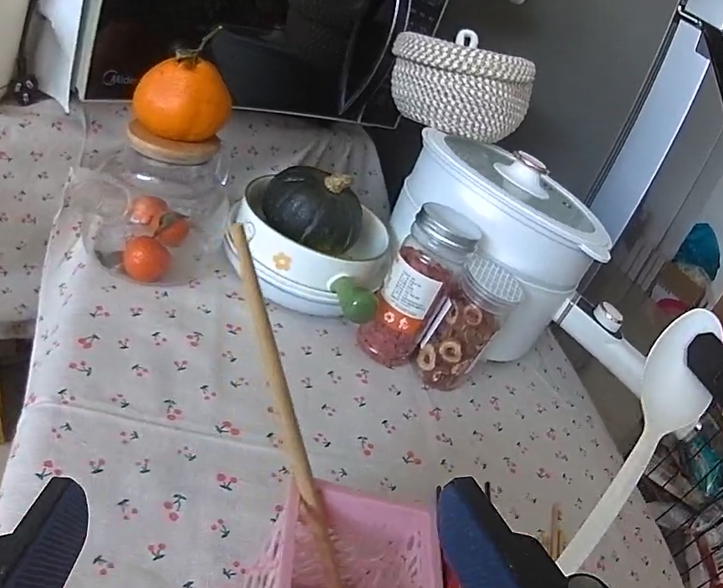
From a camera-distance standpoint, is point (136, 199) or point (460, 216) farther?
point (460, 216)

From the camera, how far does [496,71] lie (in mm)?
496

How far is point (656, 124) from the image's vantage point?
2.051 feet

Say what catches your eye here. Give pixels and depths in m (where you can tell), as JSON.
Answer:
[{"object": "white spoon", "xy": [658, 418], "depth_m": 0.182}, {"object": "chopstick", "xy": [286, 410]}]

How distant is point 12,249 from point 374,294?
0.401 meters

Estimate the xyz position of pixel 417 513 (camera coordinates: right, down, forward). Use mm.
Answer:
(30, 106, 235)

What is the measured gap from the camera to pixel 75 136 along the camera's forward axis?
1.541 feet

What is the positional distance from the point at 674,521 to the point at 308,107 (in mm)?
731

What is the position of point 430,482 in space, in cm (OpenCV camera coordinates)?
(5.9, 14.8, 39.1)

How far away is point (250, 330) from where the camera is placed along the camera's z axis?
0.442 metres

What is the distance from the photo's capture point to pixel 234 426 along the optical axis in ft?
1.151

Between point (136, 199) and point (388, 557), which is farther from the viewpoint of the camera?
point (136, 199)

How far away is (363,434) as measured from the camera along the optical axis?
0.401m

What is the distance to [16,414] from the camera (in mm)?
552

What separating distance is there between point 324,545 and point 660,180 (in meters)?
0.741

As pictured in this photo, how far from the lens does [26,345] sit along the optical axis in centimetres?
57.0

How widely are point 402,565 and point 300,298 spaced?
0.273 m
